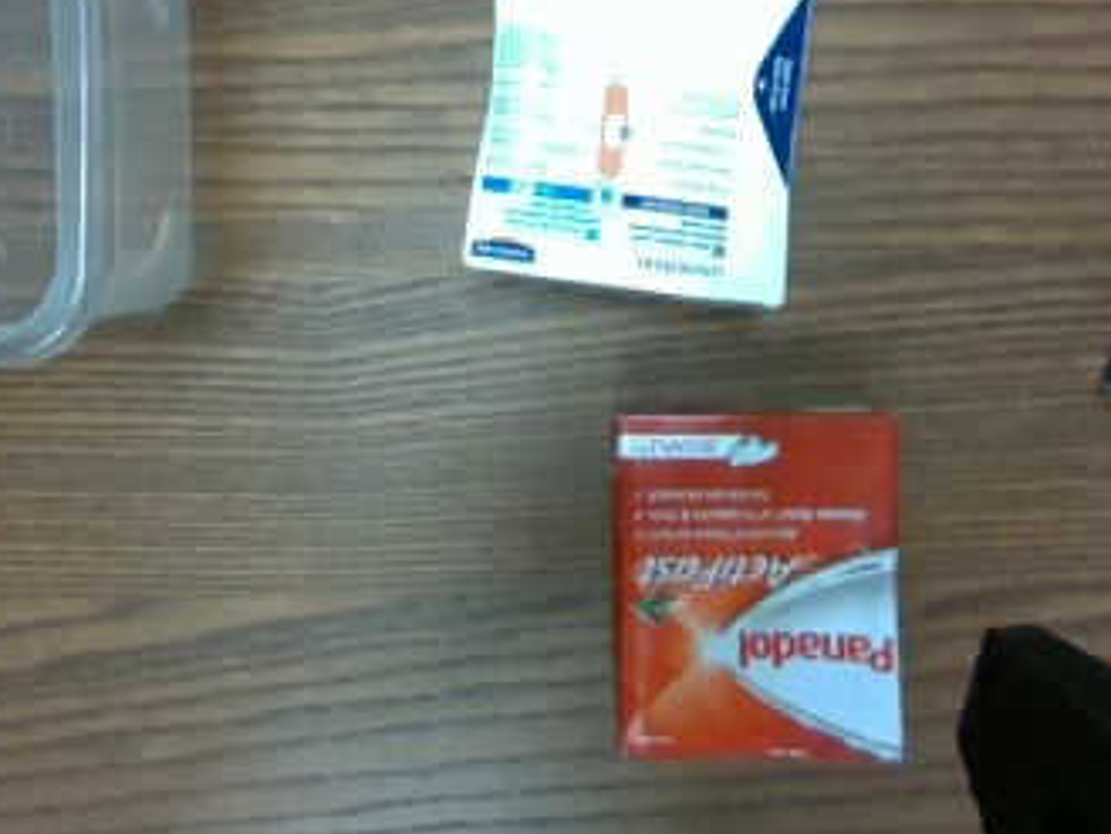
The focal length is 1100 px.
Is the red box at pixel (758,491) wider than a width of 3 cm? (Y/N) Y
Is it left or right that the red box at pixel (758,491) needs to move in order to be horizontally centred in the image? left
